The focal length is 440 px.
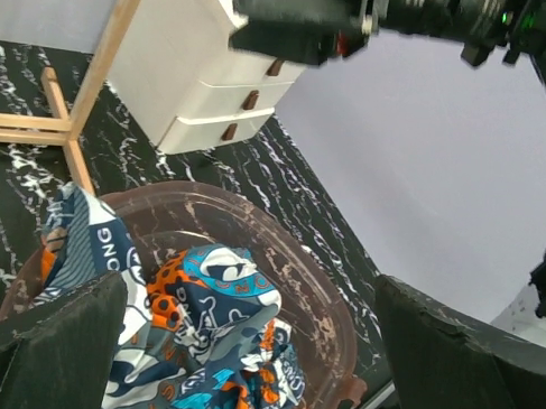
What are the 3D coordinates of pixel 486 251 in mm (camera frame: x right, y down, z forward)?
(410, 91, 849)

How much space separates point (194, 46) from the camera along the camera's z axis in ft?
2.098

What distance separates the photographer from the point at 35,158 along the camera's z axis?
0.580 meters

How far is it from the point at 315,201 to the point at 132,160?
40.8 centimetres

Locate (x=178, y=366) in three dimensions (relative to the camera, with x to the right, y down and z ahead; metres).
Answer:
(-0.095, 0.164, 0.431)

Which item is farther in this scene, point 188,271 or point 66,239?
point 188,271

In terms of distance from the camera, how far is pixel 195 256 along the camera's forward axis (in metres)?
0.551

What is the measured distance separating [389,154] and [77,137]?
62.4cm

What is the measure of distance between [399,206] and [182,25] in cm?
57.1

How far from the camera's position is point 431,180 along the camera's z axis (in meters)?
0.899

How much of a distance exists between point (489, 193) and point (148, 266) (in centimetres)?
63.8

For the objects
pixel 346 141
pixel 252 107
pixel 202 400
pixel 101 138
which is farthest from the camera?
pixel 346 141

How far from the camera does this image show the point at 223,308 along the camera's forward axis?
50.0cm

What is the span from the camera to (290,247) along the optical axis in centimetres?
61.7

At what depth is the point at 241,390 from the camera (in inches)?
16.22

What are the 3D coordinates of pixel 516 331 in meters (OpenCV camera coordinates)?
(0.255, 0.133, 0.459)

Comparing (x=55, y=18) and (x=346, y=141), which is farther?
(x=346, y=141)

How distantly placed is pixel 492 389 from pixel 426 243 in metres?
0.887

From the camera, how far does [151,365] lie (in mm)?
423

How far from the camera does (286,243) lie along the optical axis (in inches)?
24.24

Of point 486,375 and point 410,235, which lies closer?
point 486,375

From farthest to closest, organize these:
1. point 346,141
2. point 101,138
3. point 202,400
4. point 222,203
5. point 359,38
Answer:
1. point 346,141
2. point 101,138
3. point 222,203
4. point 202,400
5. point 359,38

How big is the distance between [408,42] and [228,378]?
0.771 m
